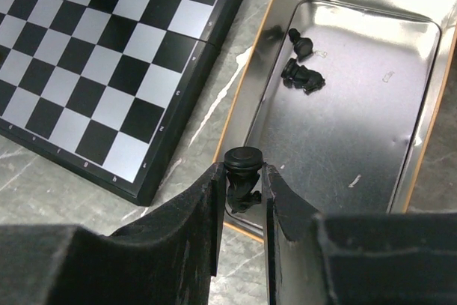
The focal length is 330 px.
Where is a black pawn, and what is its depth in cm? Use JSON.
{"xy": [302, 43], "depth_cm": 25.2}
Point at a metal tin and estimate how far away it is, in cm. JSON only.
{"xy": [342, 136], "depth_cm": 24.0}
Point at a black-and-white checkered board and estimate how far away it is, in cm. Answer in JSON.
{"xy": [104, 24], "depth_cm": 30.0}
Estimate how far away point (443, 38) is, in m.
0.226
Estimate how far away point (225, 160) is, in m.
0.142
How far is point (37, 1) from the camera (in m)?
0.328
